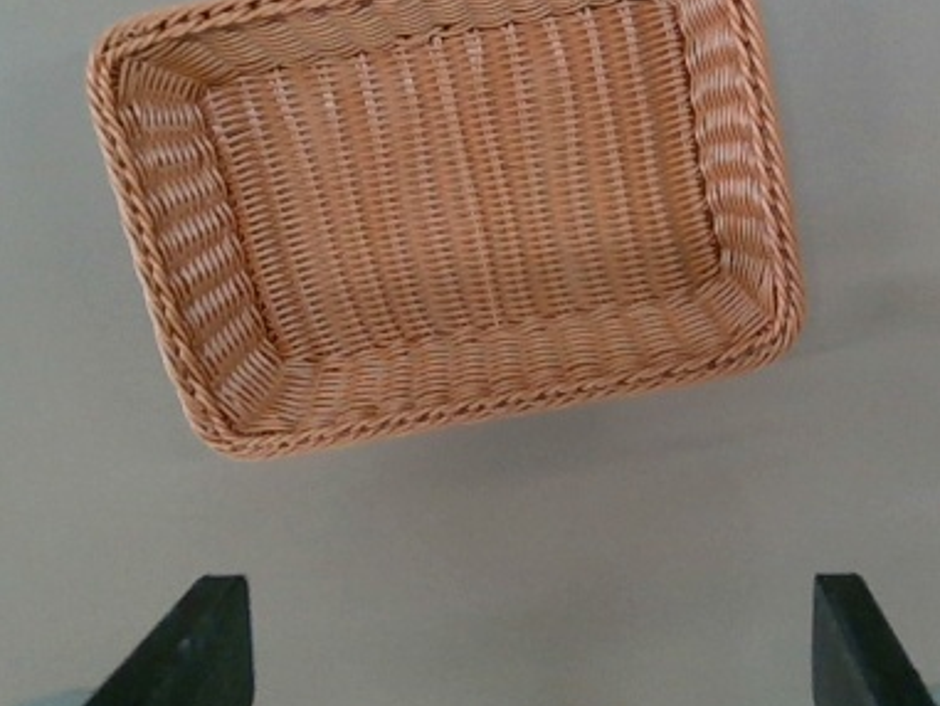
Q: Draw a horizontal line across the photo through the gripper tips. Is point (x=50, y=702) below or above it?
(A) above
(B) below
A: B
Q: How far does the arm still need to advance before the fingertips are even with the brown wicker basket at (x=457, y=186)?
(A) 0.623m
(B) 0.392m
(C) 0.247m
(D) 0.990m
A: B
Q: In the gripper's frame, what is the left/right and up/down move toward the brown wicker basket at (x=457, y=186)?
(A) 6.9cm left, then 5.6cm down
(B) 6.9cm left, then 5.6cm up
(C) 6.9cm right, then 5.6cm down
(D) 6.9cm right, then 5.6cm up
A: B
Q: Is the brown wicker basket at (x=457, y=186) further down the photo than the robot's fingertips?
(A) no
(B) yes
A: A
